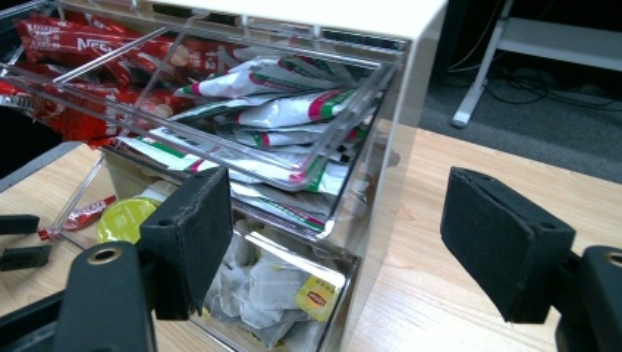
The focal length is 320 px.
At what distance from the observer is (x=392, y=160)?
176 mm

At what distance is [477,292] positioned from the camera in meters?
0.308

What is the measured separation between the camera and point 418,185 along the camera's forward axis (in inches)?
16.16

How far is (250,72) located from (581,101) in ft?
6.669

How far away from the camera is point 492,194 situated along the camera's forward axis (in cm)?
8.0

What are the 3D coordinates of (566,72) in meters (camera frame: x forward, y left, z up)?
(1.706, -1.384, 0.557)

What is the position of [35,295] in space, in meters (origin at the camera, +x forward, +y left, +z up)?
(0.331, 0.287, -0.125)

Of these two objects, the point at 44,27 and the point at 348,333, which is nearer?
the point at 44,27

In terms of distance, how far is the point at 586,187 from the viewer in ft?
1.293

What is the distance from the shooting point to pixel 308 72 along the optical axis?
0.178m

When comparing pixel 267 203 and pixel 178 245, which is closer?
pixel 178 245

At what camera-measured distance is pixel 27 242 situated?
37.8 centimetres

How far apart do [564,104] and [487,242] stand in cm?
198.6

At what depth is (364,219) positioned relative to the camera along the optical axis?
186mm

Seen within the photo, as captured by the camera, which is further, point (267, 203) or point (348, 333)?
point (348, 333)

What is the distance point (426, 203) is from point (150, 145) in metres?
0.320

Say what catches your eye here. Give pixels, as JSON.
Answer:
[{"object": "white-topped clear acrylic two-drawer organiser", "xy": [410, 94]}]

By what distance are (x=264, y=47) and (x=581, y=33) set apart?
1760 mm
